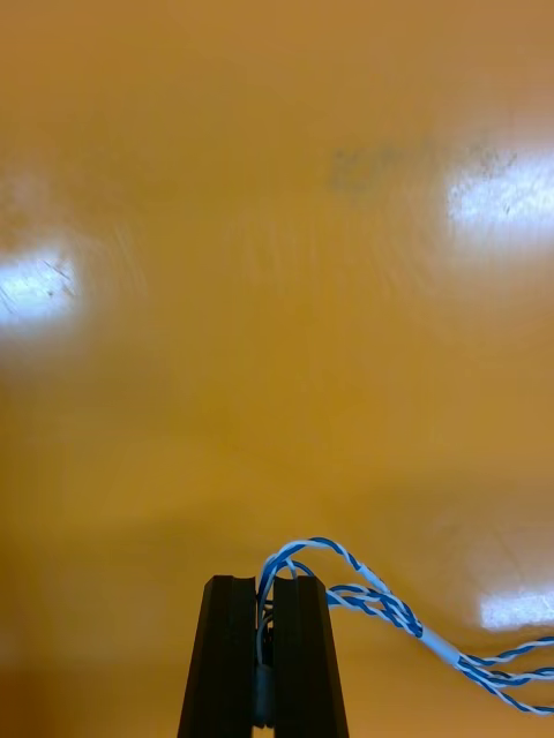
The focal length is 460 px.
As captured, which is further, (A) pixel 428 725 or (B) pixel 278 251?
(A) pixel 428 725

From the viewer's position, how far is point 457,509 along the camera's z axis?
14.6cm

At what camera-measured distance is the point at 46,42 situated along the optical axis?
0.131 meters

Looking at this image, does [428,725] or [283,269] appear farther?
[428,725]

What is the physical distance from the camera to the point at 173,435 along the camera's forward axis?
146mm

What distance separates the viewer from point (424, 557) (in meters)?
0.148

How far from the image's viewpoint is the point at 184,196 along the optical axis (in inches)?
5.34

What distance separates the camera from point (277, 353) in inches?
5.55

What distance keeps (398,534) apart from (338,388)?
0.173 feet

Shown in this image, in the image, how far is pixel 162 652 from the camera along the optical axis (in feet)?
0.517

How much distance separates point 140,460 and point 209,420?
0.027 meters

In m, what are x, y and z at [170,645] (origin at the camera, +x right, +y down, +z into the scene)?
(-0.034, 0.096, 0.157)

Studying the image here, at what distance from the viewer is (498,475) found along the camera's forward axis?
0.144 metres

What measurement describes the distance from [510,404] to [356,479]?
0.053 m

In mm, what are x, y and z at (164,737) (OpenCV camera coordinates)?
(-37, 133, 163)

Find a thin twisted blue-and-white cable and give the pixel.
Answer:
[387, 608]

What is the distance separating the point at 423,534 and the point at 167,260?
0.391 ft
